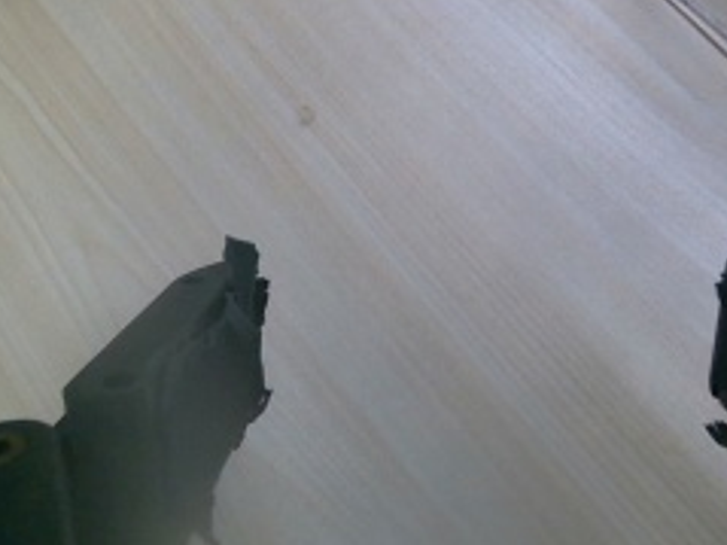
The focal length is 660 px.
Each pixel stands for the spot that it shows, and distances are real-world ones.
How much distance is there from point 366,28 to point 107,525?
0.527 feet

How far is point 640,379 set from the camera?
162 millimetres

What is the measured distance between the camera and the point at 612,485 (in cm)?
16.2

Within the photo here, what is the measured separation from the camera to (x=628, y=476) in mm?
161

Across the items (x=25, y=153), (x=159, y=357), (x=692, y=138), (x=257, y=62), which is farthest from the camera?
(x=25, y=153)

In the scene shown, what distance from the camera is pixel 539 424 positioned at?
0.554 ft

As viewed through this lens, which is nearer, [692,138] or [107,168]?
[692,138]

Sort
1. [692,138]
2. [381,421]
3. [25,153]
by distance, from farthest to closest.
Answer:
[25,153]
[381,421]
[692,138]

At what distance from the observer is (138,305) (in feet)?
0.690

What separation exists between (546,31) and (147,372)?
0.495ft

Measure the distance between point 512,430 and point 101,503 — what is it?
0.122 m

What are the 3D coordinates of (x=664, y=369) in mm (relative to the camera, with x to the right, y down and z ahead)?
(76, 25, 160)

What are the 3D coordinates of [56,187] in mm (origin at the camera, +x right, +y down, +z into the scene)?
(-99, -28, 225)

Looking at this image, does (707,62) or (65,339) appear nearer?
(707,62)

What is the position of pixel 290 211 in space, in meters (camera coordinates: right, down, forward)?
(-0.021, -0.018, 0.197)

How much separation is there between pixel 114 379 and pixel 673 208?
14.3cm

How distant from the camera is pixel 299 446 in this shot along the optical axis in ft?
0.621

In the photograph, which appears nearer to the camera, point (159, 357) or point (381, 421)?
point (159, 357)

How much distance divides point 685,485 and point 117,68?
0.209m

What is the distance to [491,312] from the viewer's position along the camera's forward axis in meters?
0.176

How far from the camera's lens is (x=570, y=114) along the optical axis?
0.569 feet

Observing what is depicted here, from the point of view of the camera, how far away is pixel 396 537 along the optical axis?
0.585 ft

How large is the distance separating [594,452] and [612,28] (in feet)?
0.369
